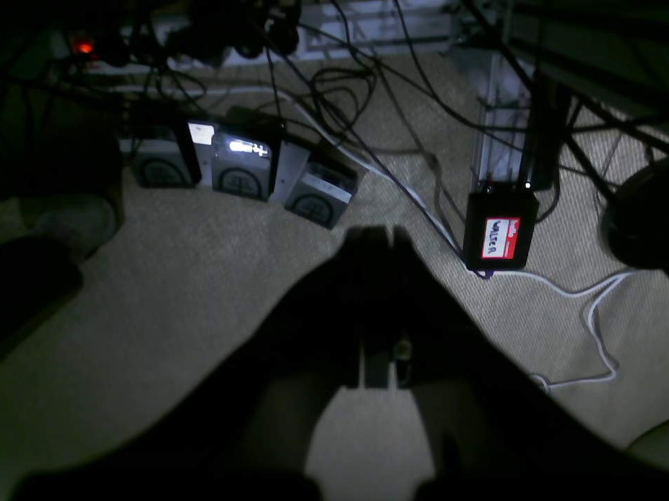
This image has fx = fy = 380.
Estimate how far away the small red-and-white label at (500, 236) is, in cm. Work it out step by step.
Actual size ≈ 6.8 cm
Edge pixels: (497, 258), (503, 218)
Apparent size = √((503 − 497)² + (258 − 218)²) = 40 px
Distance from the camera = focal length × actual size / apparent size = 380 × 6.8 / 40 = 64.6 cm
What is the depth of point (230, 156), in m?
0.575
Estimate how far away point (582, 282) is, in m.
0.745
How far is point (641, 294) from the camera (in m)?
0.751
